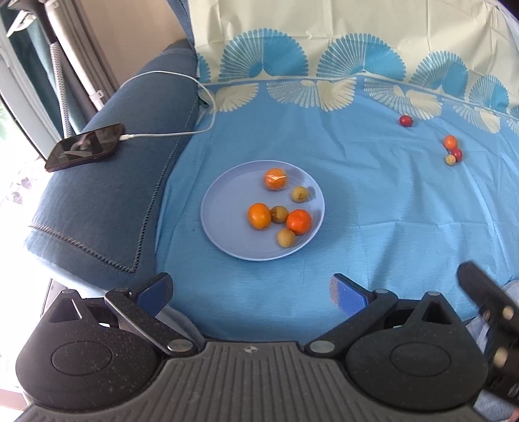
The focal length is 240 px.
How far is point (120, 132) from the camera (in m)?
0.325
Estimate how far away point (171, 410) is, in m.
0.035
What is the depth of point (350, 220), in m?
0.368
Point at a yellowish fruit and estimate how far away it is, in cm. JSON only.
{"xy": [450, 160], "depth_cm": 38.9}
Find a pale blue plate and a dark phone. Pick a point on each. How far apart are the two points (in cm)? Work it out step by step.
Pale blue plate: at (224, 201), depth ≈ 41.0 cm
Dark phone: at (86, 146), depth ≈ 31.3 cm
Difference across the image ≈ 24.0 cm
Depth difference = 41.0 − 31.3 = 9.7 cm
Distance = √(difference across the image² + depth difference²) = √(24.0² + 9.7²) = 25.9 cm
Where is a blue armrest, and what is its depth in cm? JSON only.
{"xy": [107, 194], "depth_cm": 30.1}
